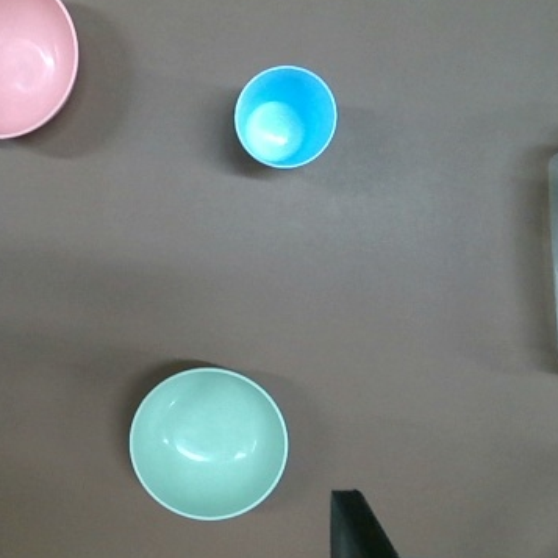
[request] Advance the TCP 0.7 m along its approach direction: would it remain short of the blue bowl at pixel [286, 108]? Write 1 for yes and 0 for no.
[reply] 0
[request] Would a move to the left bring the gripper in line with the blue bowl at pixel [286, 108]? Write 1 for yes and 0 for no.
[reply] 0
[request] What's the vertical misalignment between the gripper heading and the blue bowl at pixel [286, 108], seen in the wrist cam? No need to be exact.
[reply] Up by 0.17 m.
